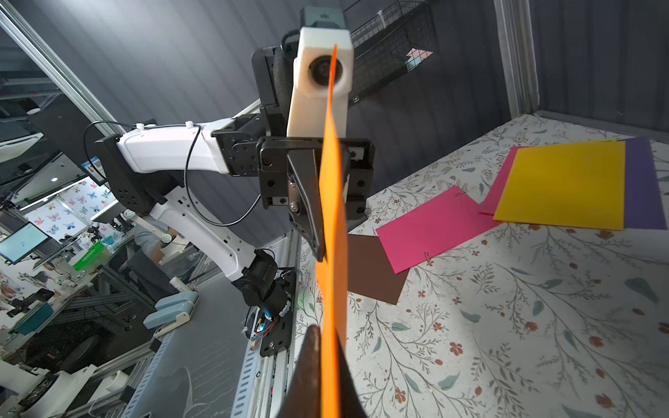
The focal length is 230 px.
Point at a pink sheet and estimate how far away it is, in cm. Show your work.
Position in the image: (444, 222)
Edges: (385, 251), (478, 204)
Span in the image = √((478 - 385)² + (251 - 204)²) = 104 px
Real span ≈ 20.8 cm
Distance from the camera = focal length × real span / span in the image = 230 × 20.8 / 104 = 46.0 cm
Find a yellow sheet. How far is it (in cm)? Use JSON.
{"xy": [565, 183], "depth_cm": 40.9}
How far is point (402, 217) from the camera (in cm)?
56.9
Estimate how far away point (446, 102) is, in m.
0.660
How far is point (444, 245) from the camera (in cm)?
44.9
